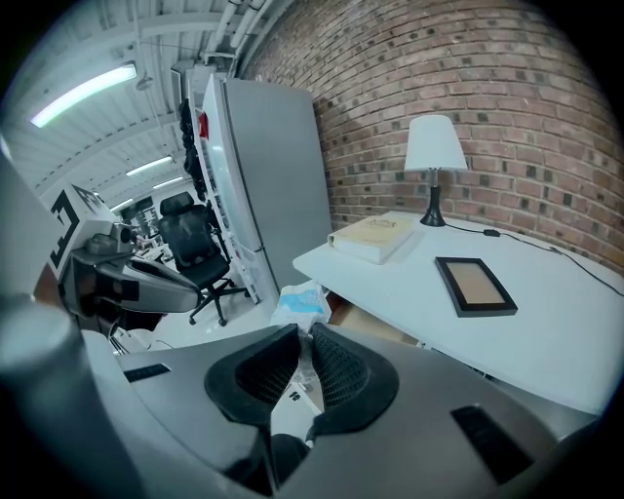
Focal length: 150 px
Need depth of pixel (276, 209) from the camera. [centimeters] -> 69.8 cm
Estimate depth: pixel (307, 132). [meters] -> 0.689 m
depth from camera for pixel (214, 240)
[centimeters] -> 141.4 cm
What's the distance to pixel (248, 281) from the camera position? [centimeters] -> 125.0 cm
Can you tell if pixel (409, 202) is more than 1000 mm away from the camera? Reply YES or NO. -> NO
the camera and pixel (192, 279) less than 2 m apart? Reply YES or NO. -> YES
